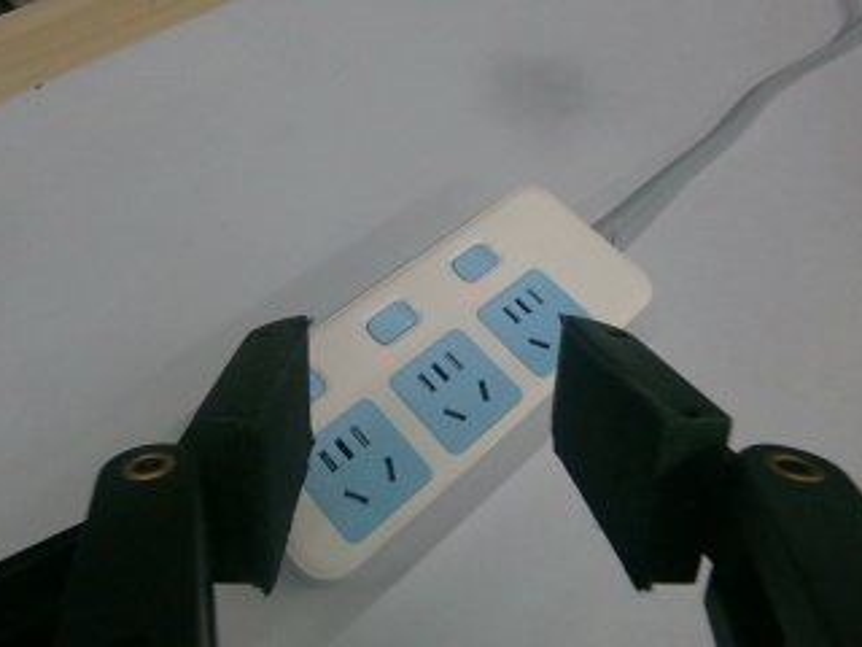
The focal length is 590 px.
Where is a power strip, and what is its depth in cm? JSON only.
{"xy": [435, 349], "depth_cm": 20.6}
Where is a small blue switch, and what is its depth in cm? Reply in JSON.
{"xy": [397, 316], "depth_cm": 21.1}
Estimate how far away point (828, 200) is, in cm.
29.1
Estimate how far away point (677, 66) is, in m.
0.33
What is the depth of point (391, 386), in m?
0.20
